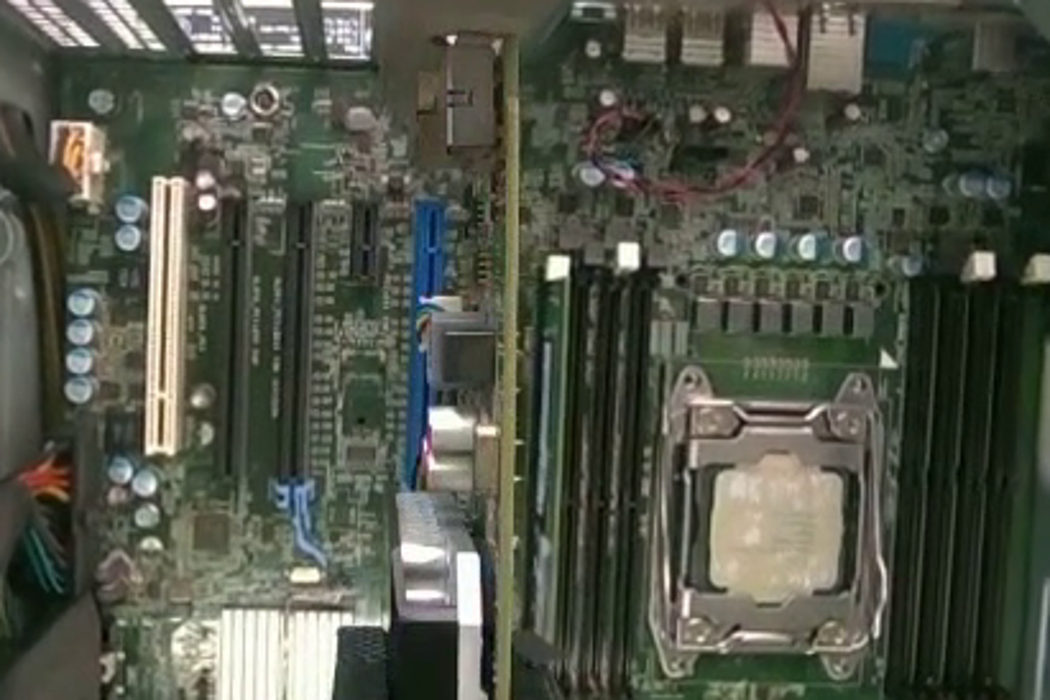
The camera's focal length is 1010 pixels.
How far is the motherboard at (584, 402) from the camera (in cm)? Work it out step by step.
Real size ≈ 31.3 cm
Endpoints: (67, 375), (1024, 426)
Apparent size = √((1024 - 67)² + (426 - 375)²) = 958 px
Distance = focal length × real size / apparent size = 1010 × 31.3 / 958 = 33.0 cm
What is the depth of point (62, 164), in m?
0.283
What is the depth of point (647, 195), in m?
0.326
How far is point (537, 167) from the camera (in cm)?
32.5
